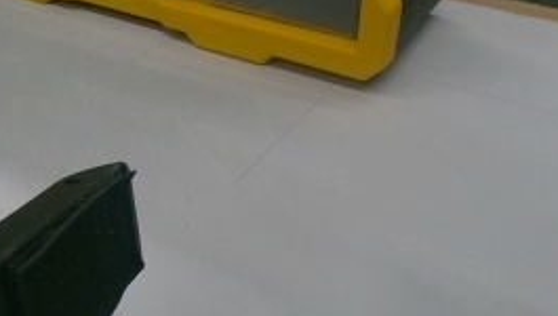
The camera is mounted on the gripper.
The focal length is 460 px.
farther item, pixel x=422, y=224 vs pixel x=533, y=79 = Pixel x=533, y=79
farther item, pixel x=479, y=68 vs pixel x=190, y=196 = Pixel x=479, y=68
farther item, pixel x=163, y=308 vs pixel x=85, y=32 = Pixel x=85, y=32
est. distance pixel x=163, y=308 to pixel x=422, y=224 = 10 cm
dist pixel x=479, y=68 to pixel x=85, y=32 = 26 cm
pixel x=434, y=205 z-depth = 19 cm
